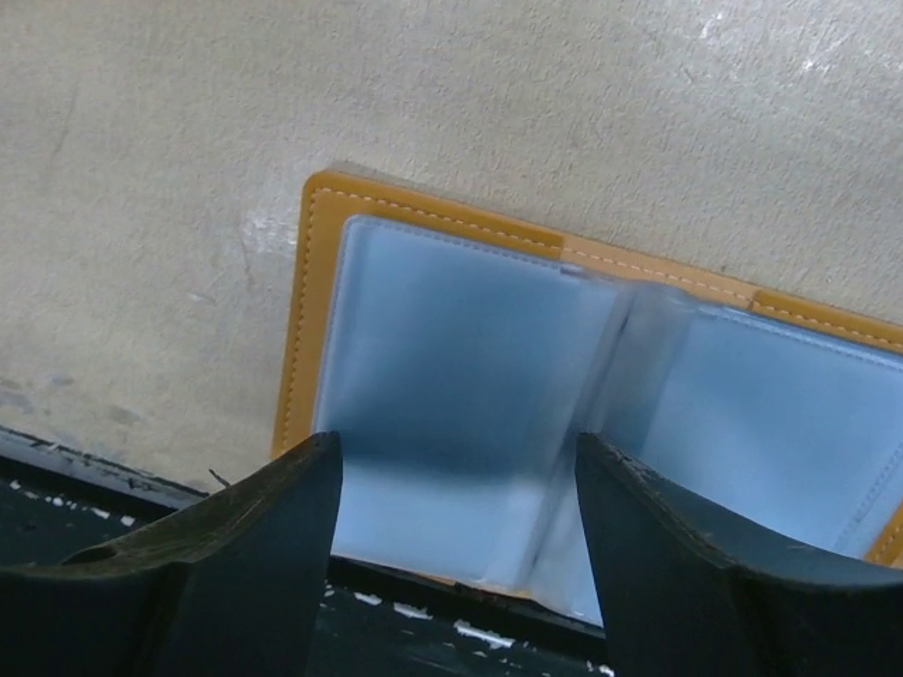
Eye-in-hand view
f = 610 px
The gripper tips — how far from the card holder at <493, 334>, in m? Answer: 0.031 m.
